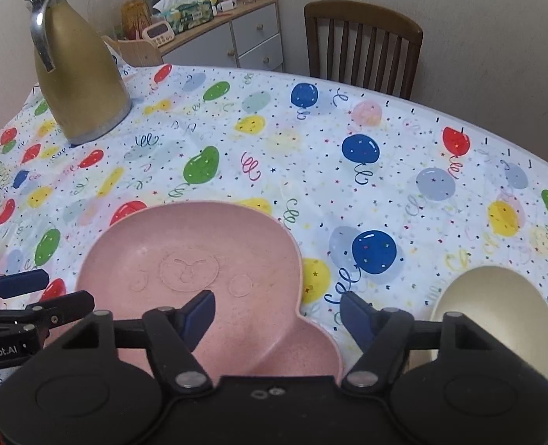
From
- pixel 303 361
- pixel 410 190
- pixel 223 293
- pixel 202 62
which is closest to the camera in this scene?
pixel 303 361

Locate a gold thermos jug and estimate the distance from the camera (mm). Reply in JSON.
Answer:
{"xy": [77, 67], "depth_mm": 308}

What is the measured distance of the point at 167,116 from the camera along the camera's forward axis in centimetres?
38.6

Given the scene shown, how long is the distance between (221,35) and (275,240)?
749 millimetres

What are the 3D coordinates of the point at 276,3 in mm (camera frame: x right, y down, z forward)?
(5, -807, 847)

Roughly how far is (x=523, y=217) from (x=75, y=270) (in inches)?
18.10

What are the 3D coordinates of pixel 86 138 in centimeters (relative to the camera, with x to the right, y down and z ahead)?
(-30.6, -13.8, 38.8)

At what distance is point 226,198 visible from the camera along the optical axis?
0.909 feet

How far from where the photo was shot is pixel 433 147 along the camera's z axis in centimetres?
29.6

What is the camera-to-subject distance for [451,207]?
247mm

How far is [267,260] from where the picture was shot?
216 mm

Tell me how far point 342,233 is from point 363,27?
897 millimetres

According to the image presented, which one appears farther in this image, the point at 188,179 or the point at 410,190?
the point at 188,179

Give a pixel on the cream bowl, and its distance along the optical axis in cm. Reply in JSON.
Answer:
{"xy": [495, 313], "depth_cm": 16.0}

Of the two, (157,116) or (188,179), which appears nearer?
(188,179)

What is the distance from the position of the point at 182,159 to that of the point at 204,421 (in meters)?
0.311

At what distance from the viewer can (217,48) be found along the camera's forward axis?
711 millimetres

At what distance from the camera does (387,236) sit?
9.30 inches

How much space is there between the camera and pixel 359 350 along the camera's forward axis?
18.1 cm
